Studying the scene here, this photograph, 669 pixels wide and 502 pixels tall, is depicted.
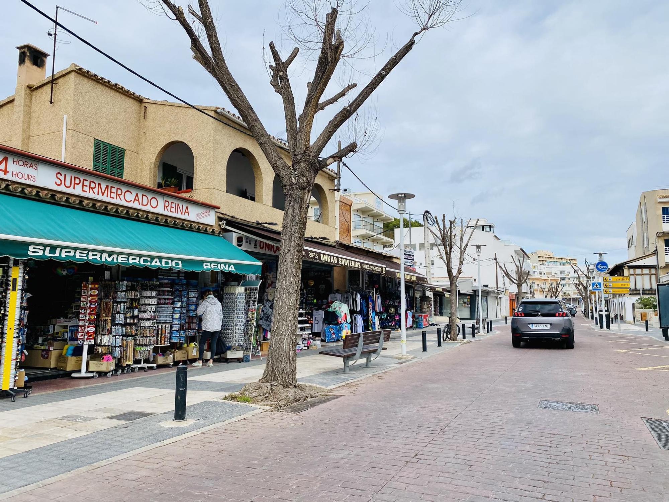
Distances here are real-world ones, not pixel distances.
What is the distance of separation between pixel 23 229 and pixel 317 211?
38.6m

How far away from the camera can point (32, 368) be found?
32.3 ft

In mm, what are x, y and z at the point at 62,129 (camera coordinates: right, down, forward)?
(-6807, -3046, 11961)

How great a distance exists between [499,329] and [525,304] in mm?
16294

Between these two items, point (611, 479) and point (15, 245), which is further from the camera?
point (15, 245)

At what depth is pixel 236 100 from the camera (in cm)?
855

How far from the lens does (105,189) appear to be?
1012 cm

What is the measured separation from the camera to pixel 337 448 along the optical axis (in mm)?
5293

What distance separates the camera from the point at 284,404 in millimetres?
7617

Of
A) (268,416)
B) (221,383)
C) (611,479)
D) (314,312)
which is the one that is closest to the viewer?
(611,479)

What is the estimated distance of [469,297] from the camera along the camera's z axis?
165ft

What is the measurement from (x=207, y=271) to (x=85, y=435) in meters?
7.61

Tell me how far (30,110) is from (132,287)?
6.29 m

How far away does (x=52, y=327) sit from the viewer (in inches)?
404

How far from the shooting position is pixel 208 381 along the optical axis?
9.61 meters

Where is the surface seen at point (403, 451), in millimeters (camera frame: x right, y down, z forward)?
(748, 2169, 5188)

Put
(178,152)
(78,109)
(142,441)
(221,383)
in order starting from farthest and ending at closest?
(178,152)
(78,109)
(221,383)
(142,441)

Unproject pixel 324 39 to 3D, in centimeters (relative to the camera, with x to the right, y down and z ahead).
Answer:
(-17, -375, 848)

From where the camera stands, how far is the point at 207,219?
12.9 meters

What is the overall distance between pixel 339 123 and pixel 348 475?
20.4 feet

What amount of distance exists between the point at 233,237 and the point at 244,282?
1.36 metres

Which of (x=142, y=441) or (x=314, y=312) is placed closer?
(x=142, y=441)
